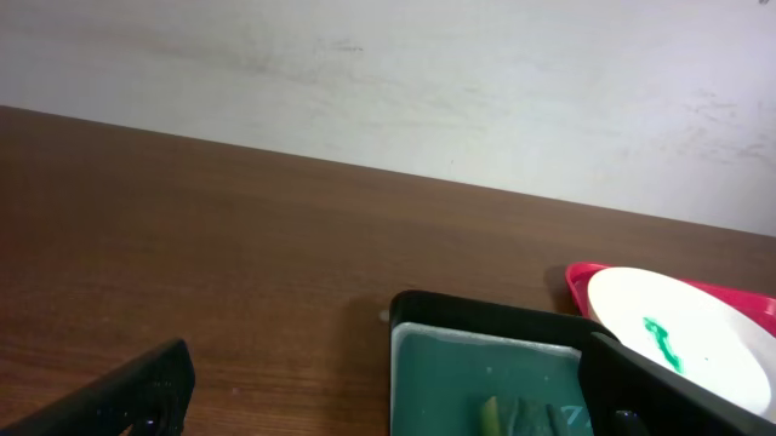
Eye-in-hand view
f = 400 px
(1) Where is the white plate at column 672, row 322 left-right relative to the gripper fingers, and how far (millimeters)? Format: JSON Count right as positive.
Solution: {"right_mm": 300}
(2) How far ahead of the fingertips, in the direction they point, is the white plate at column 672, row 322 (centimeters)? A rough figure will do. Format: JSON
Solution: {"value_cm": 25}
